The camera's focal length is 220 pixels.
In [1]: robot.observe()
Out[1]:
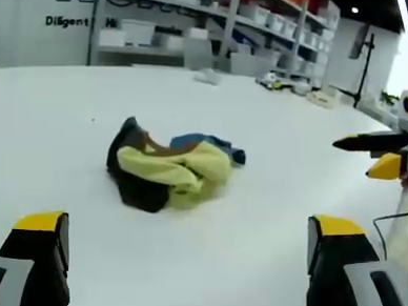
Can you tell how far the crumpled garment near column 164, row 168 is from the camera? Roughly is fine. 313 millimetres
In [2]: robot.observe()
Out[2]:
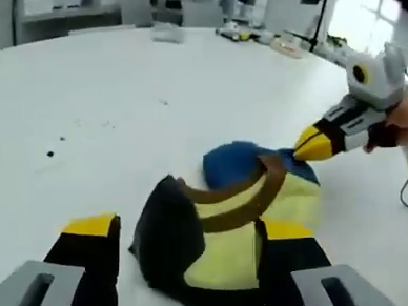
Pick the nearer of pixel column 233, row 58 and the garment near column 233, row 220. The garment near column 233, row 220
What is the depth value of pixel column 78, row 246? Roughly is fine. 75 millimetres
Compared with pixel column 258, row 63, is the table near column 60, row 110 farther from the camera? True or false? False
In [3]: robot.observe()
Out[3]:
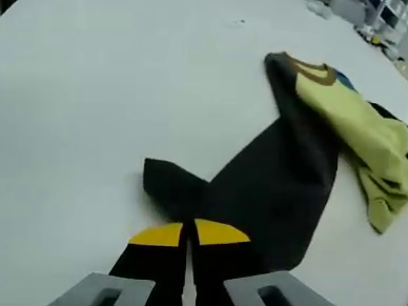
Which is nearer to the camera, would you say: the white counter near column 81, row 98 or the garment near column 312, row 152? The white counter
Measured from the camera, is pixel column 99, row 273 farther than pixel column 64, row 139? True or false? False
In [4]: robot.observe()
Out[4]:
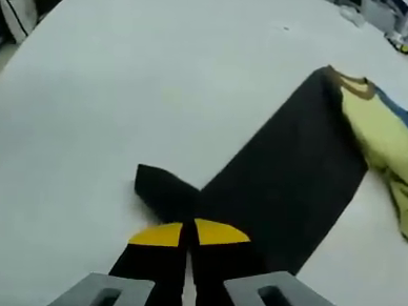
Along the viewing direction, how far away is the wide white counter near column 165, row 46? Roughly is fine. 276 millimetres
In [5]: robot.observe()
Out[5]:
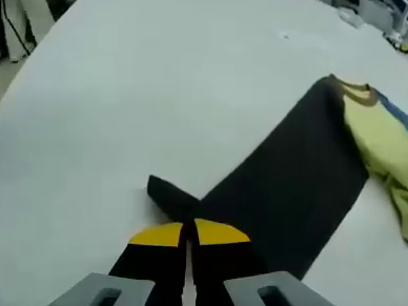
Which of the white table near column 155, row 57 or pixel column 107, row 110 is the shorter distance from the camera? Pixel column 107, row 110
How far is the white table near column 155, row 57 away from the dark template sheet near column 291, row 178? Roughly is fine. 239 millimetres
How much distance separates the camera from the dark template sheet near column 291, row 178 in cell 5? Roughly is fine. 201 millimetres
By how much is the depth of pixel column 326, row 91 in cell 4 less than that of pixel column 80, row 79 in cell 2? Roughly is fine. 112 millimetres
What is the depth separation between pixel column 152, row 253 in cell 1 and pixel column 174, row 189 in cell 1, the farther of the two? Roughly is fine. 76 millimetres
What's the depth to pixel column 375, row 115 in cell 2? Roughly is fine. 216 millimetres
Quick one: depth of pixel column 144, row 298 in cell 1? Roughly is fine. 197 millimetres
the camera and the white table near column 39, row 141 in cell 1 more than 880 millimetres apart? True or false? False
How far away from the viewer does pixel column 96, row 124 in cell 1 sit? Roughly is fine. 470 millimetres
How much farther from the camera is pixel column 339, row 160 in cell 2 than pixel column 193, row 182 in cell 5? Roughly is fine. 197 millimetres
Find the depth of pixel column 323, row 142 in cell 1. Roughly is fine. 695 millimetres
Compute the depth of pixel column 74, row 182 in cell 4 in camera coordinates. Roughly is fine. 158 millimetres
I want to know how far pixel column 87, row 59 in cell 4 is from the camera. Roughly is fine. 232 millimetres
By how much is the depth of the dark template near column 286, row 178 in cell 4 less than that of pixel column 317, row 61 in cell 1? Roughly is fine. 3875 millimetres
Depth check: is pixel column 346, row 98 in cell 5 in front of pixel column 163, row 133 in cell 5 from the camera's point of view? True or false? False
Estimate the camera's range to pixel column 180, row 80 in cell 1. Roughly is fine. 987 millimetres
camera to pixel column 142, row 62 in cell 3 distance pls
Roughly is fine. 242 millimetres
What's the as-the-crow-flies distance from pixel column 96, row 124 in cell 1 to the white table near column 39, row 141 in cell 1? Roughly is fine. 146 millimetres
